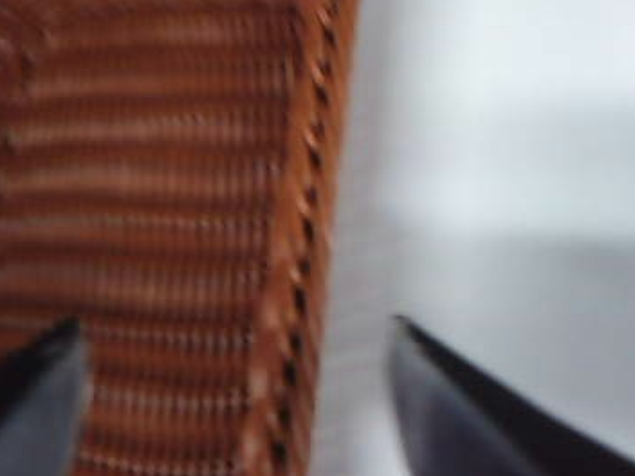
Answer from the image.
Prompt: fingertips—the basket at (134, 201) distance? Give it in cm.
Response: 19.4 centimeters.

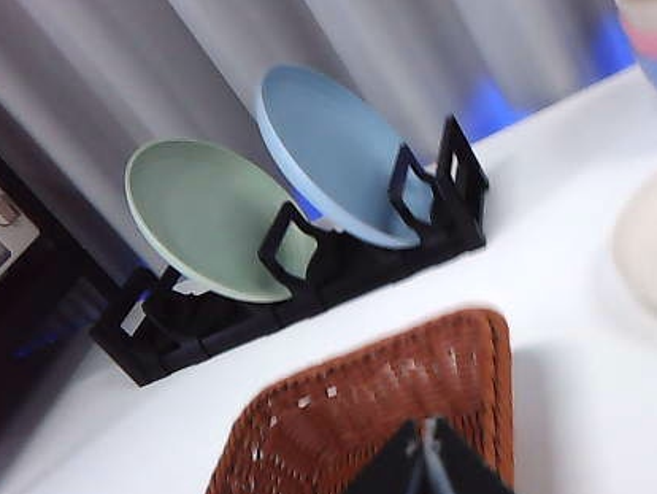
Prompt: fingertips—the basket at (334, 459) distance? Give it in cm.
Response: 36.1 centimeters.

